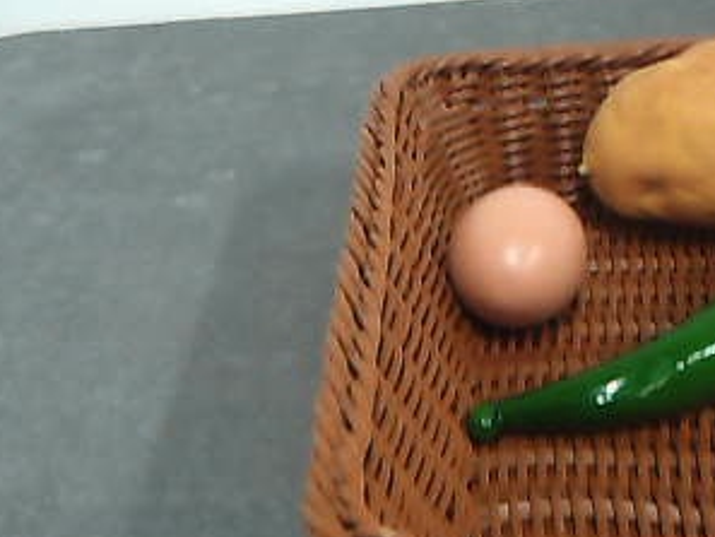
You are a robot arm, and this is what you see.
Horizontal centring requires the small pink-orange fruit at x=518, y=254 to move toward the left.
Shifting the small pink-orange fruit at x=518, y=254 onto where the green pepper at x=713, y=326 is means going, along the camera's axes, 49 mm to the right, 23 mm down and 27 mm back.
